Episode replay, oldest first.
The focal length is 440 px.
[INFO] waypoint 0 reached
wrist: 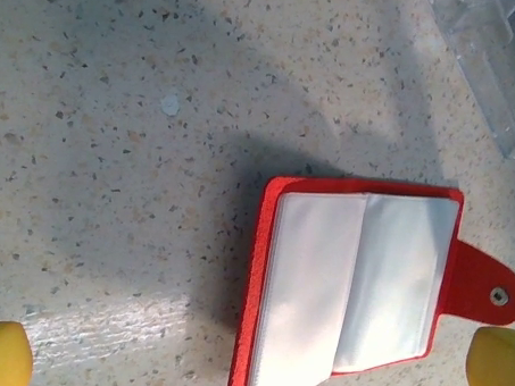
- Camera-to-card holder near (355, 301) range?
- 230 millimetres.
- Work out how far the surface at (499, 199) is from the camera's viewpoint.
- 290 millimetres.
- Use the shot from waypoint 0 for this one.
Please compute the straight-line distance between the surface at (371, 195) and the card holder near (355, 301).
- 56 millimetres.
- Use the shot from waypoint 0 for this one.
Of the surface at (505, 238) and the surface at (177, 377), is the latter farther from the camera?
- No.
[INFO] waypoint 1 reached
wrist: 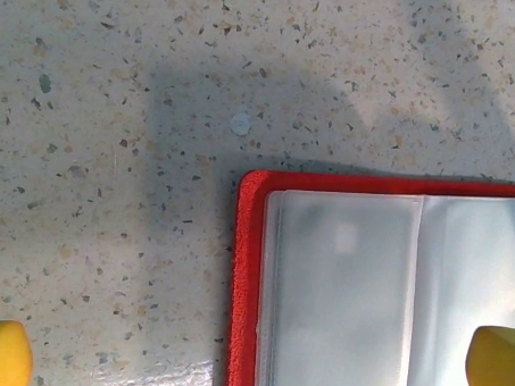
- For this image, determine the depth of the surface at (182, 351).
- 152 millimetres.
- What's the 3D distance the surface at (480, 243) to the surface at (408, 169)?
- 42 millimetres.
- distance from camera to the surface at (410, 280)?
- 170 millimetres.
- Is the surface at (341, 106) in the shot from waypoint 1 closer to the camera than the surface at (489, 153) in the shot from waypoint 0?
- Yes.
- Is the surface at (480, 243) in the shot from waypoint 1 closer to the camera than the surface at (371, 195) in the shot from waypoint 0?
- Yes.
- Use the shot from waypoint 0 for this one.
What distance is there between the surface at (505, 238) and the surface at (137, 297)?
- 249 millimetres.
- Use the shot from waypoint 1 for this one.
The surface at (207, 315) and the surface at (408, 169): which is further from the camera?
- The surface at (408, 169).
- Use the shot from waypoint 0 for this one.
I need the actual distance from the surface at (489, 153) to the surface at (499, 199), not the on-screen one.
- 36 millimetres.
